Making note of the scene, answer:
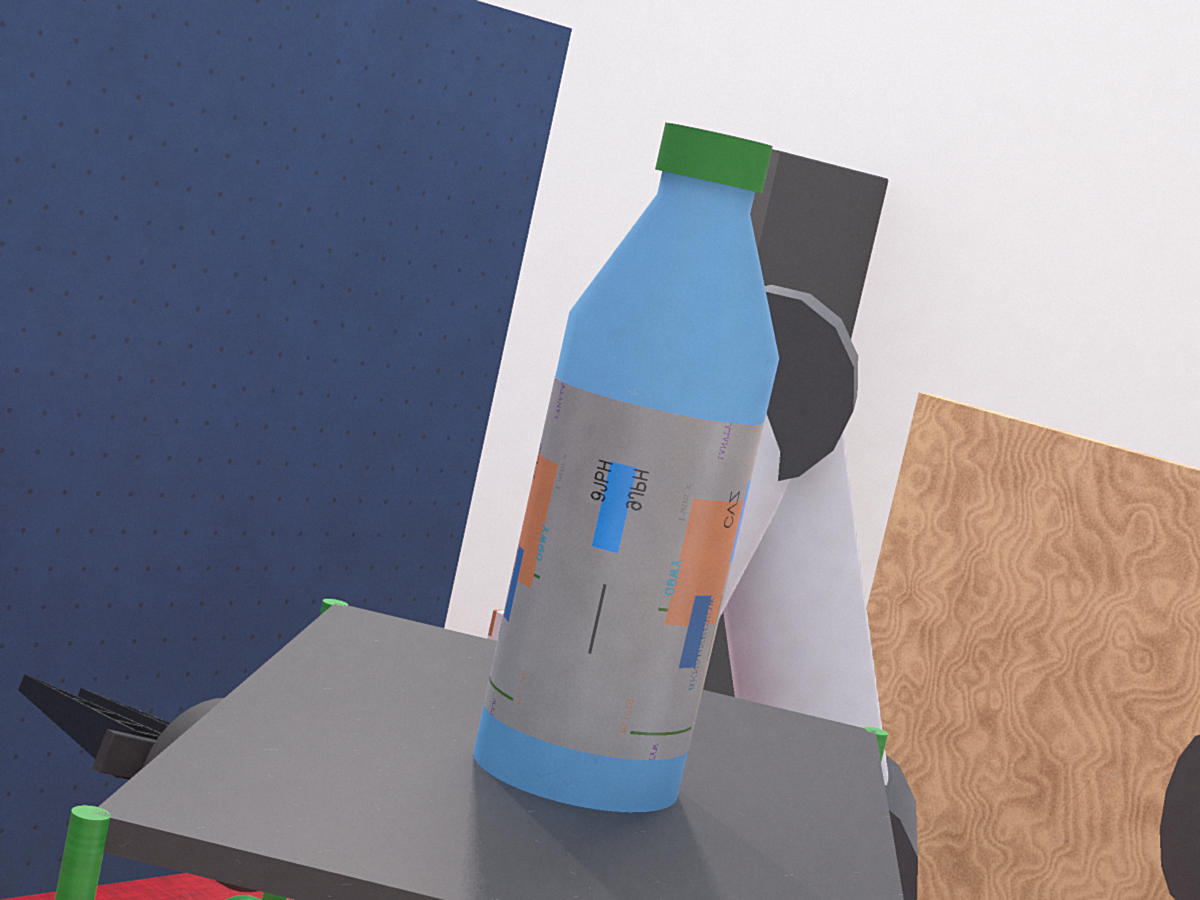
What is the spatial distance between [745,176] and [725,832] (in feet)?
0.581

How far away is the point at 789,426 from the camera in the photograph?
90.5 cm

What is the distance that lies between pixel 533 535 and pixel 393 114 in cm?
106.8

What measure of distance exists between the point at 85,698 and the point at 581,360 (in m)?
0.561

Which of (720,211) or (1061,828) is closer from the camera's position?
(720,211)

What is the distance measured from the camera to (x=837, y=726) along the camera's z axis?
701mm

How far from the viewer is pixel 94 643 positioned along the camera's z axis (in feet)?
4.903

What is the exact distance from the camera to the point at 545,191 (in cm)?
446.3

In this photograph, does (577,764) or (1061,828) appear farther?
(1061,828)

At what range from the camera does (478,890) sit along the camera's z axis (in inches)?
18.61

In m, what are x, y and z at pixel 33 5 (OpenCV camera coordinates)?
(-0.367, -0.288, 1.329)

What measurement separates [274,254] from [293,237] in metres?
0.021

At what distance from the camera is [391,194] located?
5.238 feet

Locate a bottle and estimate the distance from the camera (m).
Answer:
(638, 495), 0.540 m

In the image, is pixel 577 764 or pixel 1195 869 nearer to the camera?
pixel 577 764

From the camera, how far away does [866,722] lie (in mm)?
943

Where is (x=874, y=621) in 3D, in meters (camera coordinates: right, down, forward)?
(0.231, 0.144, 1.725)

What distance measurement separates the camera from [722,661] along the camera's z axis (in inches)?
159.82
